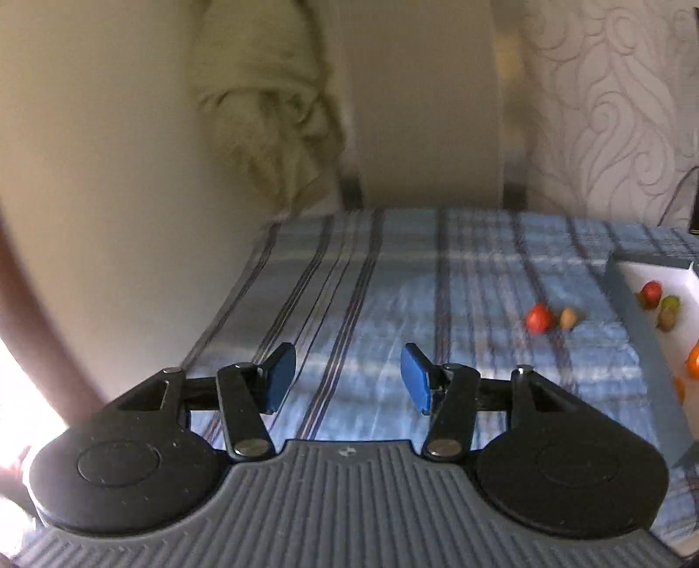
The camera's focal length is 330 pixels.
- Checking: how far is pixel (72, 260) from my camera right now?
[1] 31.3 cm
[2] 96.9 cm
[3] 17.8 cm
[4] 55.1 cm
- 1
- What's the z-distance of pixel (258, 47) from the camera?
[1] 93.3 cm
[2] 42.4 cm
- 2
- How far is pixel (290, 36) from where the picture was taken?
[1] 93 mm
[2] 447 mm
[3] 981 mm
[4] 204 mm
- 2
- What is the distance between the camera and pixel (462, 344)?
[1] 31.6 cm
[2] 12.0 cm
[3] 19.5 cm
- 1
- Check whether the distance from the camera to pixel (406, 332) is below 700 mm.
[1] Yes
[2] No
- 1
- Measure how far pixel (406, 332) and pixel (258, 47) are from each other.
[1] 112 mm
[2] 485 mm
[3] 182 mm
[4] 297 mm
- 2
